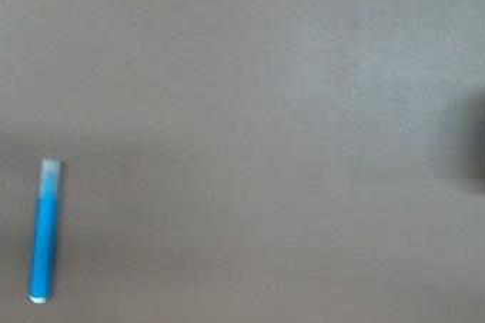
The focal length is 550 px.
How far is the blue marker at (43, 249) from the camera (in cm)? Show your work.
Real span: about 13.2 cm
Edge pixels: (38, 302), (52, 160)
Span in the image = sqrt((52 - 38)^2 + (302 - 160)^2) = 143 px
Distance = focal length * real span / span in the image = 550 * 13.2 / 143 = 50.8 cm
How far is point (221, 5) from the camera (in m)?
0.457
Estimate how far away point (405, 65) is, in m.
0.461
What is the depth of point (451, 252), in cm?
49.3
